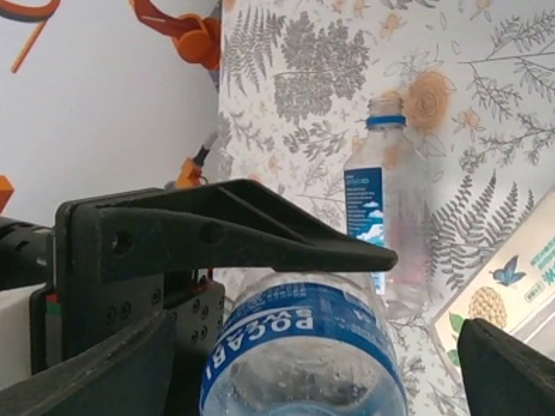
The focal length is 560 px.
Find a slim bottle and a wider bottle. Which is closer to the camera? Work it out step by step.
Slim bottle: pixel (386, 174), depth ≈ 39.3 cm
Wider bottle: pixel (302, 391), depth ≈ 14.9 cm
Depths: 14.9 < 39.3
Closer to the camera: wider bottle
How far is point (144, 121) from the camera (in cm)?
72.4
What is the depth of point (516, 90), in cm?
35.4
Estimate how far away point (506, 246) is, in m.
0.30
